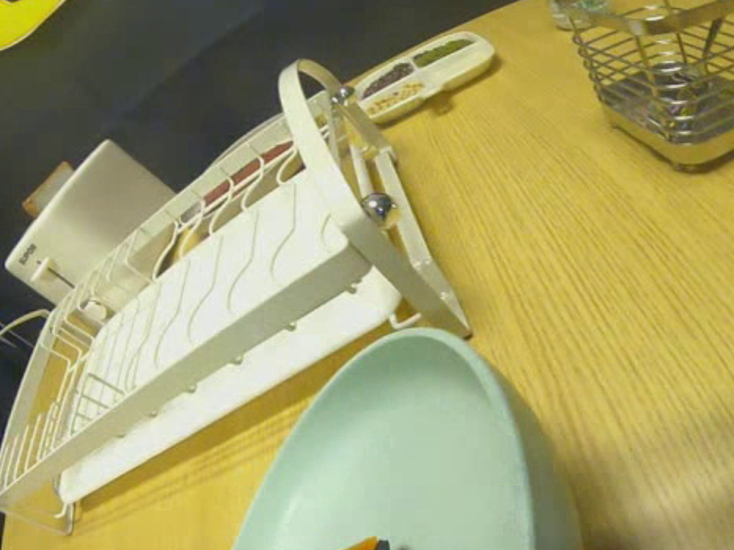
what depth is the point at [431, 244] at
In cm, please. approximately 32.9 cm
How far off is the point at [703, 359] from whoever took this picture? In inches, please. approximately 6.5 in
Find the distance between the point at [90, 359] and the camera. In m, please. approximately 0.519 m
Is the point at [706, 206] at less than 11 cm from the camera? no
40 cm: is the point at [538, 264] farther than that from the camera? no
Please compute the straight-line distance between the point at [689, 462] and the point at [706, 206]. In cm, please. approximately 15.1 cm
